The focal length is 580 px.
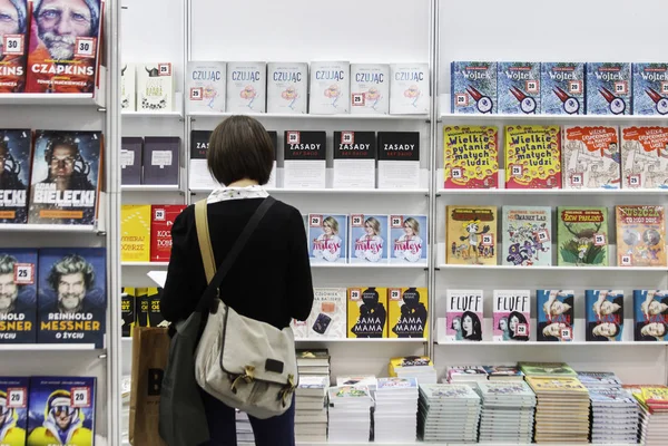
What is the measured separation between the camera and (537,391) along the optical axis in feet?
10.7

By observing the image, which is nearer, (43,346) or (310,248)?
(43,346)

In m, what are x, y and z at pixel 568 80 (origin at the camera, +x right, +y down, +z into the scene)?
(1.43, -0.87, 3.52)

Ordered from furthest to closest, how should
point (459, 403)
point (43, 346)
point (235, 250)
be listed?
point (459, 403)
point (43, 346)
point (235, 250)

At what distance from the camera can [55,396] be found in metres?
2.11

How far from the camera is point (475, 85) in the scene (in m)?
3.51

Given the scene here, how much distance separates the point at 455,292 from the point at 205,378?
2222 mm

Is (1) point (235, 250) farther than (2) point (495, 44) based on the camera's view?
No

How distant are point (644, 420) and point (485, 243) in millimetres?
1317

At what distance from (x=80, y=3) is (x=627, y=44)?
321cm

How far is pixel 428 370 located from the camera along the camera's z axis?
344cm

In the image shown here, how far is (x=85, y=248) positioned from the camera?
211 cm

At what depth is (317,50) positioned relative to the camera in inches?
144

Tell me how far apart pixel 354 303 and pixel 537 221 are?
4.07 feet

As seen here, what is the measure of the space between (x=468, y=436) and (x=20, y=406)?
2.27 meters

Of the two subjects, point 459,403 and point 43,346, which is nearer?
point 43,346

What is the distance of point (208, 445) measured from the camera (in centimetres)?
177

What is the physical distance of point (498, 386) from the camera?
10.9 feet

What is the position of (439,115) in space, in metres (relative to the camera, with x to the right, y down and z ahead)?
(0.65, -0.67, 3.59)

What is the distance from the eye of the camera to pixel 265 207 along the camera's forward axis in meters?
1.71

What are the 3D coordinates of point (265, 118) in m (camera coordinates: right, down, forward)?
(-0.43, -0.65, 3.62)

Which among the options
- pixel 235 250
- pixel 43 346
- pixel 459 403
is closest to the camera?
pixel 235 250

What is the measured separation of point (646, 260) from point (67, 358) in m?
3.25
